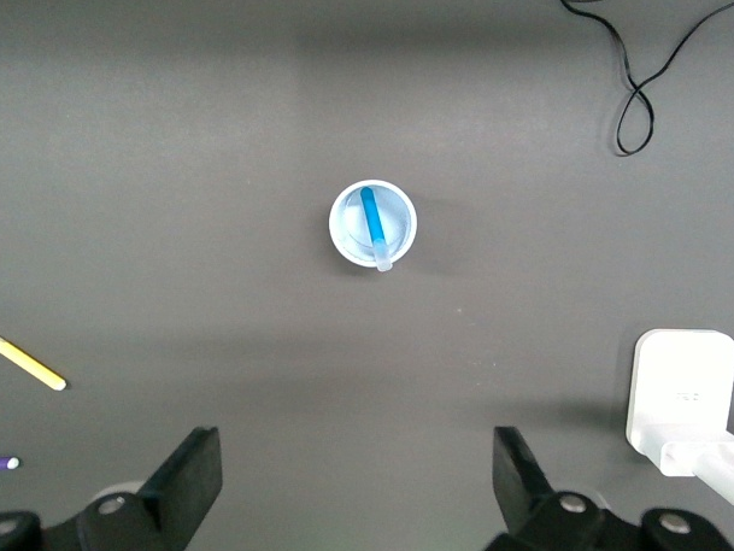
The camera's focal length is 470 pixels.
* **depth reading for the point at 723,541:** 9 centimeters
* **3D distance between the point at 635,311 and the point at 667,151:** 20 centimeters
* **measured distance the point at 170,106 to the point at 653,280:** 64 centimeters
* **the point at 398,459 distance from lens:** 64 centimeters
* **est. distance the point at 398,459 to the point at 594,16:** 60 centimeters
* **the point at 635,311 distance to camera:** 58 centimeters
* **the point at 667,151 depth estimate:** 54 centimeters
